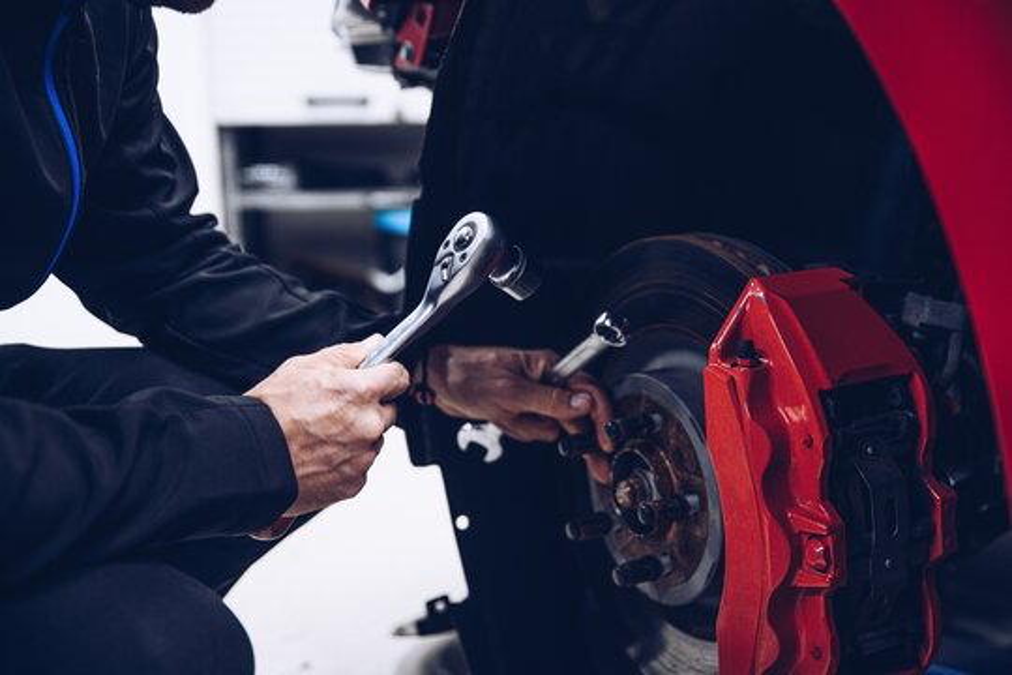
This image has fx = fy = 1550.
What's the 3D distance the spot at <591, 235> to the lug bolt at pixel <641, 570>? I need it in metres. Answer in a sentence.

The direct distance between the spot at <591, 235> and the lug bolt at pixel <641, 570> works out to 0.297 m.

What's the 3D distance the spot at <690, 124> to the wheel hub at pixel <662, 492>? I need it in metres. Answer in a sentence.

The direct distance between the spot at <690, 124> and the wheel hub at pixel <662, 492> works out to 0.348 m.

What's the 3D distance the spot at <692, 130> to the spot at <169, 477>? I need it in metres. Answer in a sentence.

The direct distance between the spot at <692, 130> and the spot at <169, 477> works out to 0.561 m.

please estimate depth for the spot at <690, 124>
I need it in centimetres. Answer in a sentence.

The camera sees the spot at <690, 124> at a depth of 131.8 cm.

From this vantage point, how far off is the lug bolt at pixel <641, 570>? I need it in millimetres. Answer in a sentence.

The estimated depth of the lug bolt at pixel <641, 570> from the camera is 1145 mm.

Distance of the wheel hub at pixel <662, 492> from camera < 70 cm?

no

